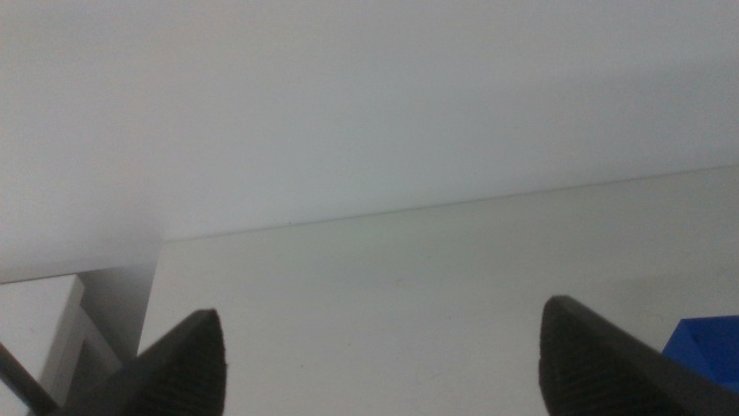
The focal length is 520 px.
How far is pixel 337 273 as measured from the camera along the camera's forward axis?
0.639 meters

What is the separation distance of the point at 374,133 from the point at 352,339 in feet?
0.784

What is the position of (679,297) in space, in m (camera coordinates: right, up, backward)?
(0.331, -0.095, -0.571)

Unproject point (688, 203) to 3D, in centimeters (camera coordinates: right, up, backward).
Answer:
(40.3, 0.9, -67.5)

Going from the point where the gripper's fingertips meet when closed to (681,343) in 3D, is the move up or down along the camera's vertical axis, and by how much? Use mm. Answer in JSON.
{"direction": "down", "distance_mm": 69}

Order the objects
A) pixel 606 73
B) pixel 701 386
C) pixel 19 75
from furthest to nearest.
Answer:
pixel 606 73
pixel 19 75
pixel 701 386

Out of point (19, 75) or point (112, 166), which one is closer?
point (19, 75)

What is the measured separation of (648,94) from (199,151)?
0.539m

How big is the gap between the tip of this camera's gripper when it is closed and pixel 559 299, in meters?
0.038

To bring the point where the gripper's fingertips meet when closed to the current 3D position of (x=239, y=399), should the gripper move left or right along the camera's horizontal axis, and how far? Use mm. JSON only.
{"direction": "left", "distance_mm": 139}

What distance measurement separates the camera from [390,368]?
1.764 feet

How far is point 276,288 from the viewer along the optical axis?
62.9cm

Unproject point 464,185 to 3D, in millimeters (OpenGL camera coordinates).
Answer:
(119, 33, -694)

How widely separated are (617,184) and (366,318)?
0.396 metres

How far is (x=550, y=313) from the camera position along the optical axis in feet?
0.369

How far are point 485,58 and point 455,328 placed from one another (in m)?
0.297

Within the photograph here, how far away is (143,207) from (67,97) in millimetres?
157

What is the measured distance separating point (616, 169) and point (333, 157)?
384 millimetres

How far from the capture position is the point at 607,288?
590mm

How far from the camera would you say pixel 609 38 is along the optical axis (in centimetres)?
57.7

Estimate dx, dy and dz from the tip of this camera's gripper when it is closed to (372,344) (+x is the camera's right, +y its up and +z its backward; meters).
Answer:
(-0.007, -0.115, -0.441)

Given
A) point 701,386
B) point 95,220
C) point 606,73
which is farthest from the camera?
point 95,220

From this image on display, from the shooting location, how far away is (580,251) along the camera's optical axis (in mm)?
633

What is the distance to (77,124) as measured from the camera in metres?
0.566

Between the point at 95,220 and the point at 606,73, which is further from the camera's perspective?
the point at 95,220

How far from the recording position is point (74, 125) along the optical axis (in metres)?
0.567

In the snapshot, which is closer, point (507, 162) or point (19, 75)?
point (19, 75)
